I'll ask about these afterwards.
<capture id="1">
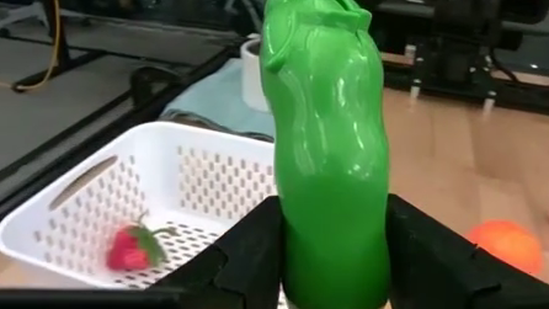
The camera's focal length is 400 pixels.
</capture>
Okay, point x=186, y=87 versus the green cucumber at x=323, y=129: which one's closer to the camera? the green cucumber at x=323, y=129
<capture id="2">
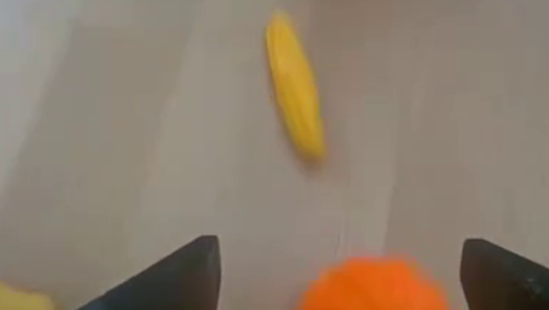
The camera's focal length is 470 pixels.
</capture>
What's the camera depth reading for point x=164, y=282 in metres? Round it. 0.08 m
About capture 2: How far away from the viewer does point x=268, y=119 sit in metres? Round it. 0.19 m
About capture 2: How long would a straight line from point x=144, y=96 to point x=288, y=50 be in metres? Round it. 0.06 m
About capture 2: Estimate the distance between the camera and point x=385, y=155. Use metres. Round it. 0.19 m
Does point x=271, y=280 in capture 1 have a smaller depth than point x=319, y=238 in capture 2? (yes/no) yes
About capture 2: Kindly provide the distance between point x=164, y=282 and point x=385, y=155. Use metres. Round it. 0.13 m
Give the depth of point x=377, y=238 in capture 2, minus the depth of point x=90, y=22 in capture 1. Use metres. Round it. -3.47 m
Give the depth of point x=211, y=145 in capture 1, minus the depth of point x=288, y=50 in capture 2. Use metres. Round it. 0.12 m
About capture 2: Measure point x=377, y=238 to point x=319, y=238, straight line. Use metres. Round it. 0.02 m
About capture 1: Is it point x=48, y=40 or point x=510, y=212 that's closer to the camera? point x=510, y=212
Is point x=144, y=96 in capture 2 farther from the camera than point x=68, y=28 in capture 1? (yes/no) no
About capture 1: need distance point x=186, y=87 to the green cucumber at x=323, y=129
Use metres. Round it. 0.51 m
